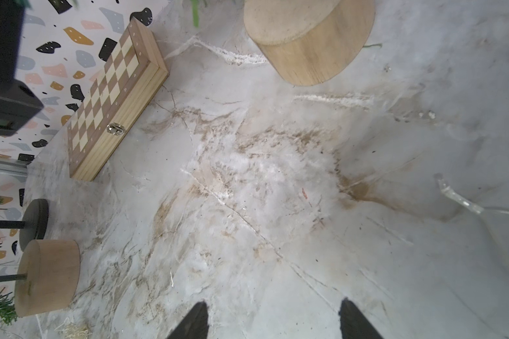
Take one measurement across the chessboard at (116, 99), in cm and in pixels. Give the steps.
Actual size: about 25.2 cm
Endpoints: (70, 174), (154, 39)
Size in the image = sqrt((154 - 70)^2 + (174 - 39)^2) = 159 px
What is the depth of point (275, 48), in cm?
16.1
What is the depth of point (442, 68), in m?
0.14
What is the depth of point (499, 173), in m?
0.12
